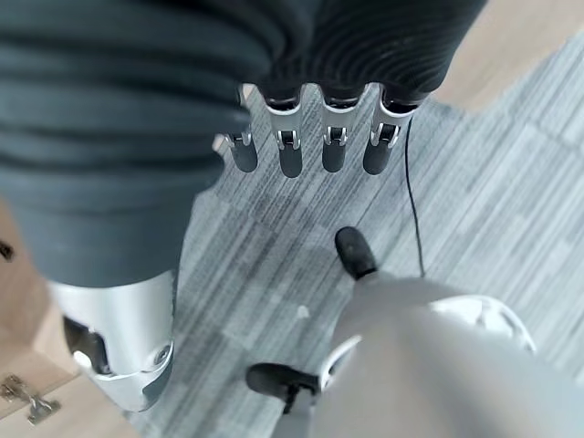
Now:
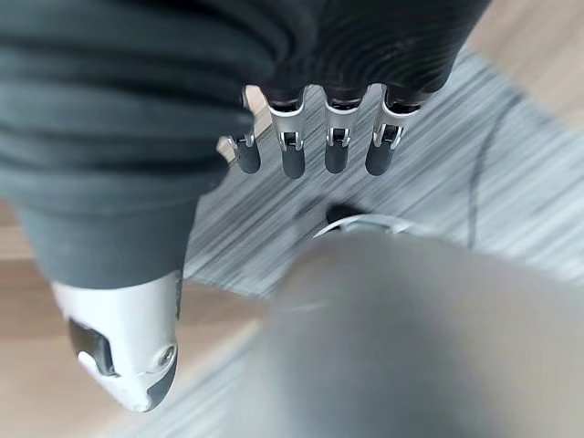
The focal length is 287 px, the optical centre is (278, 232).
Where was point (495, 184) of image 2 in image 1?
[421, 178]
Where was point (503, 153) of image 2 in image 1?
[418, 148]
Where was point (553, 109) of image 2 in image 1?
[447, 98]
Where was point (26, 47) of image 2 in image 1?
on the gripper
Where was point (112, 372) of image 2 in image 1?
on the gripper
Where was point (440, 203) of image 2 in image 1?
[381, 209]
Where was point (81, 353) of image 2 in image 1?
on the gripper
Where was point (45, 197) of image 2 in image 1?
on the gripper
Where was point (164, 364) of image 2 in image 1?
on the gripper
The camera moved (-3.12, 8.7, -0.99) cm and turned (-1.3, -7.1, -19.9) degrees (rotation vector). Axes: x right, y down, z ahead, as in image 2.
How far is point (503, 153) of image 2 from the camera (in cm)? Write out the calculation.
In image 1: (418, 148)
Lens distortion: small
With the camera's turn undone = (418, 148) rotated by (1.3, 7.1, 19.9) degrees = (489, 198)
Disparity in y = 198 - 153 = 45 px
Pixels from centre = 198 - 232 = -34 px
Depth = (focal length * move down - pixels from centre * move ahead) / disparity = (287 * 8.7 - (-34) * (-0.99)) / 45 = (2496.9 - 33.66) / 45 = 2463.24 / 45 = 54.7 cm
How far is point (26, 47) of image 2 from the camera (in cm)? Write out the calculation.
In image 1: it moves with the camera, so can't triangulate
Estimated depth: about 4.3 cm
